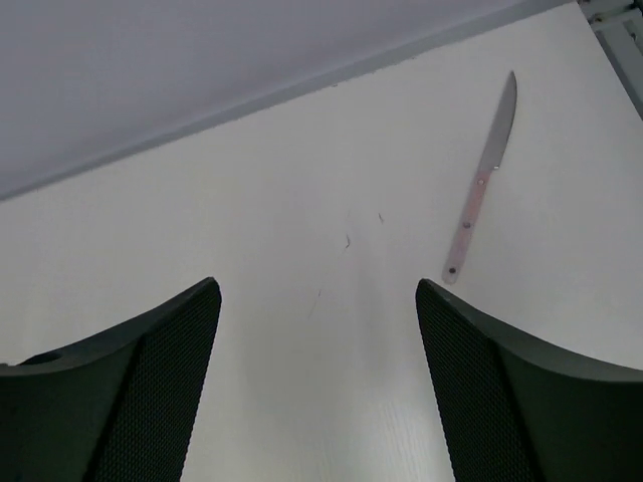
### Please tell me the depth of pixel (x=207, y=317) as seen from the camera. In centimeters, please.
13.1 centimeters

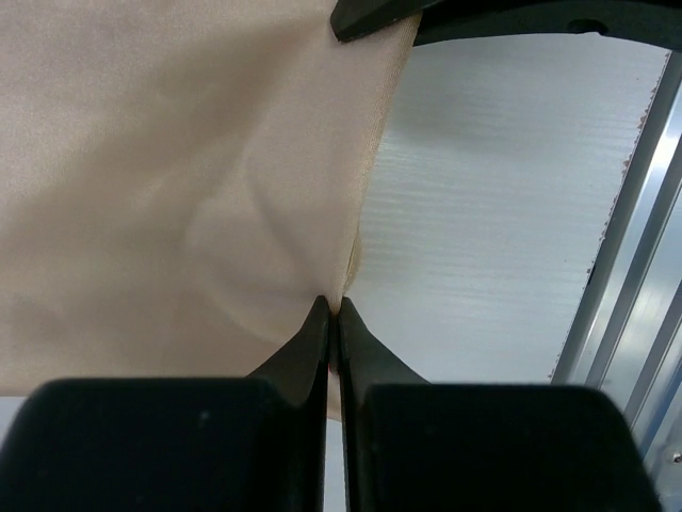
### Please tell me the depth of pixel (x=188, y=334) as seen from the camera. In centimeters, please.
19.1 centimeters

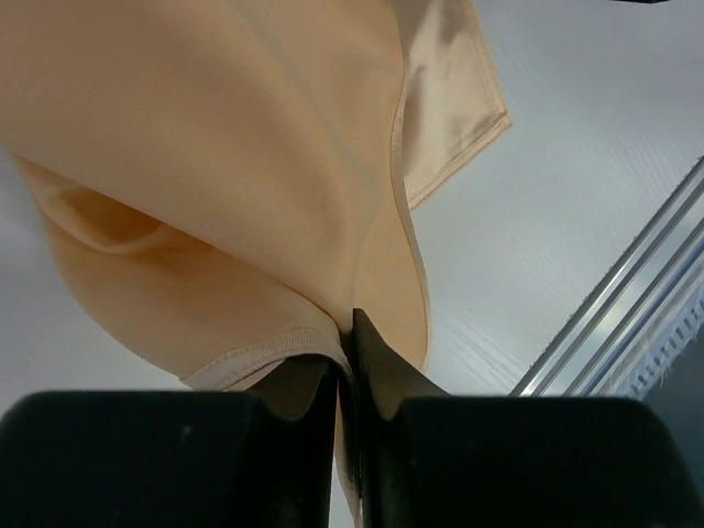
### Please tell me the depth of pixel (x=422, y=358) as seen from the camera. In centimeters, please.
29.6 centimeters

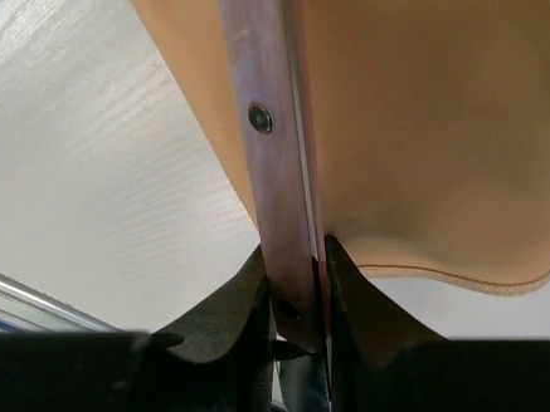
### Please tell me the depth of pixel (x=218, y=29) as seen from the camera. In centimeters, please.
10.0 centimeters

